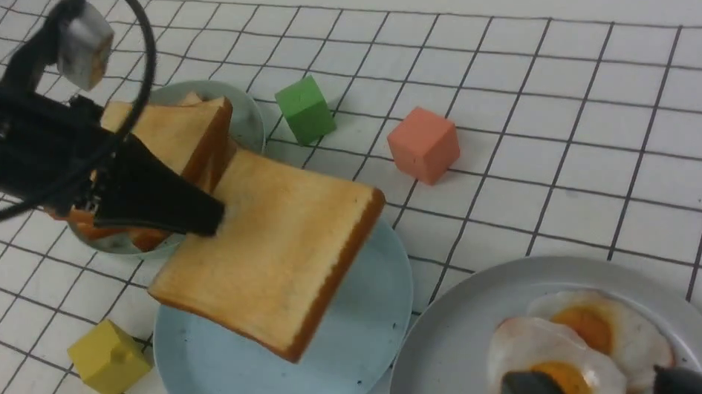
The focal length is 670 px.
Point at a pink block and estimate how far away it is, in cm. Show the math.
Position in the image: (423, 138)
Edges: (402, 170), (447, 119)
Size in pixels = sqrt((447 - 402)^2 + (170 - 119)^2) = 68 px
True size ≈ 4.9 cm
Distance from the camera = focal length * true size / size in pixels = 670 * 4.9 / 68 = 48.3 cm
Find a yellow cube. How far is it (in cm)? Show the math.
Position in the image: (106, 357)
Edges: (87, 333), (129, 387)
Size in pixels = sqrt((129 - 87)^2 + (387 - 333)^2) = 68 px
True size ≈ 4.8 cm
Distance from the camera = focal length * true size / size in pixels = 670 * 4.8 / 68 = 47.3 cm
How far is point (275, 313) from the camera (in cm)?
39.1
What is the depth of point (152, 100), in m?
0.622
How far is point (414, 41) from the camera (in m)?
0.581
